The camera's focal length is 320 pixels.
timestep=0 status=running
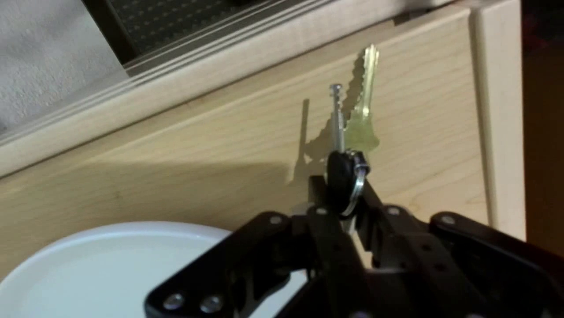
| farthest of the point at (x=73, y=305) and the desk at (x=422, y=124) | the point at (x=73, y=305) |
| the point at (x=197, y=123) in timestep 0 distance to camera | 16.8 centimeters |
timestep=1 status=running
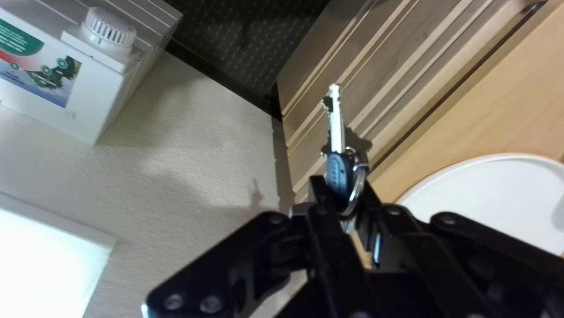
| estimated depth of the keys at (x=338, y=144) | 14.8 centimeters |
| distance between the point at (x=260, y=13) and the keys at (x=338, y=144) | 97.8 centimeters |
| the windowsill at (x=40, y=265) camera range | 38.0 centimeters |
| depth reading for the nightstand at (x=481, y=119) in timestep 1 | 35.1 centimeters |
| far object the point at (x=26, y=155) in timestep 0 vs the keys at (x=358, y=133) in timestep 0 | the point at (x=26, y=155) in timestep 0 |
